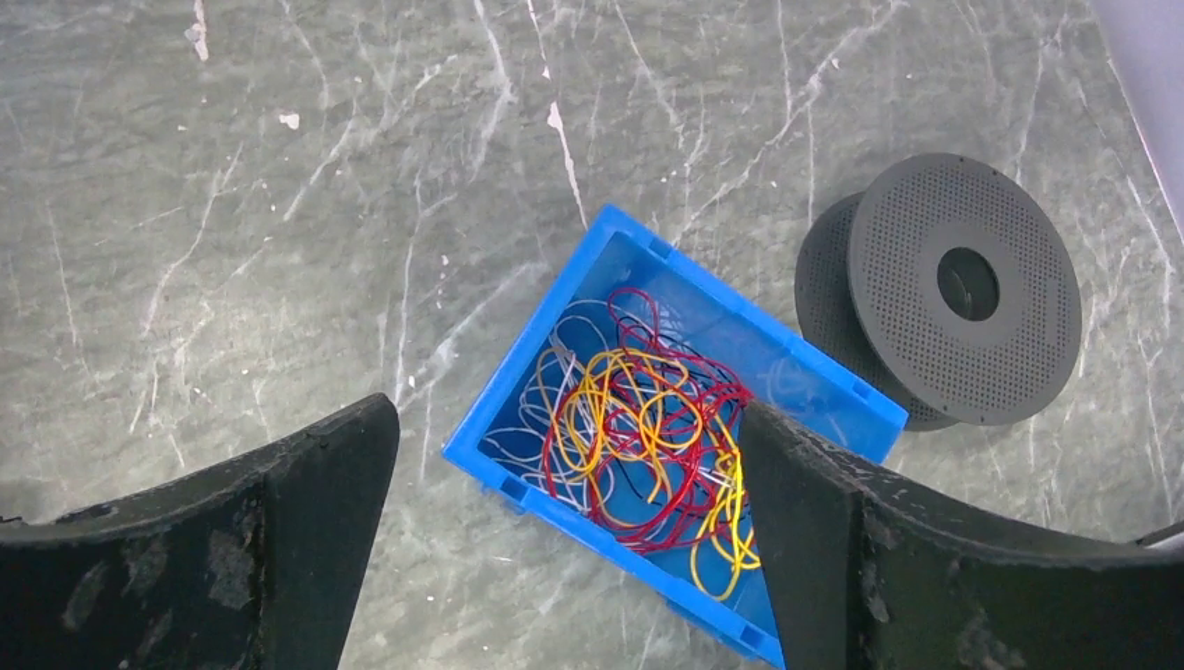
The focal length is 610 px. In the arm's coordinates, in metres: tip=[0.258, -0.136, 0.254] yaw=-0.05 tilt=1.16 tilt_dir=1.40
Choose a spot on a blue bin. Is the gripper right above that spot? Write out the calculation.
Blue bin: pixel (623, 258)
Going straight down, the gripper lands at: (475, 459)
Error right in the image ≈ 0.066 m
Error up in the image ≈ 0.105 m
Image right, in the arm's axes = (cos(yaw), sin(yaw)) = (cos(-0.05), sin(-0.05)) = (0.999, -0.050)
Image up, in the arm's axes = (-sin(yaw), cos(yaw)) = (0.050, 0.999)
Move = error right × image right + error up × image up = 0.066 × (0.999, -0.050) + 0.105 × (0.050, 0.999) = (0.071, 0.102) m
Target = tip + move = (0.258, -0.136) + (0.071, 0.102) = (0.329, -0.034) m
Length of the move = √(0.071² + 0.102²) = 0.124 m
Lined up (within 0.02 m)? 0.124 ≥ 0.02, so no
